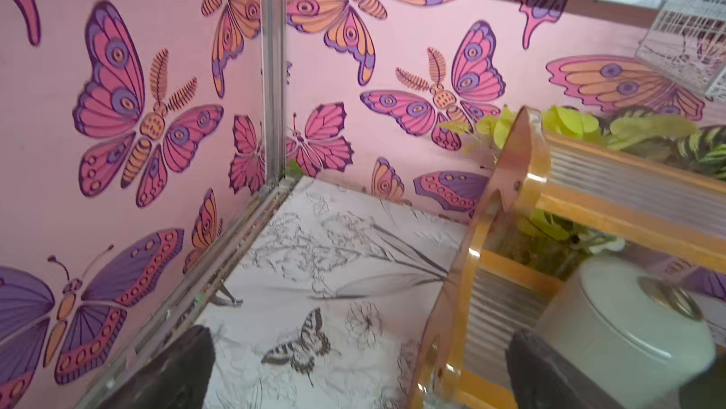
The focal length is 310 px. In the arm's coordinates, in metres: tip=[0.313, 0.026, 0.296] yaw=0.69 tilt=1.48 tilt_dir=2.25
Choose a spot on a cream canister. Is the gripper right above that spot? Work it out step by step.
Cream canister: at (625, 329)
Going straight down, the gripper lands: below the image
Error right in the image ≈ 0.164 m
Error up in the image ≈ 0.051 m
Image right, in the arm's axes = (cos(yaw), sin(yaw)) = (cos(0.69), sin(0.69)) = (0.771, 0.637)
Image up, in the arm's axes = (-sin(yaw), cos(yaw)) = (-0.637, 0.771)
Move = error right * image right + error up * image up = 0.164 * (0.771, 0.637) + 0.051 * (-0.637, 0.771) = (0.094, 0.144) m
New position = tip + move = (0.313, 0.026) + (0.094, 0.144) = (0.407, 0.170) m
Distance to move = sqrt(0.094^2 + 0.144^2) = 0.172 m
Lined up (within 0.02 m)? 0.172 >= 0.02, so no
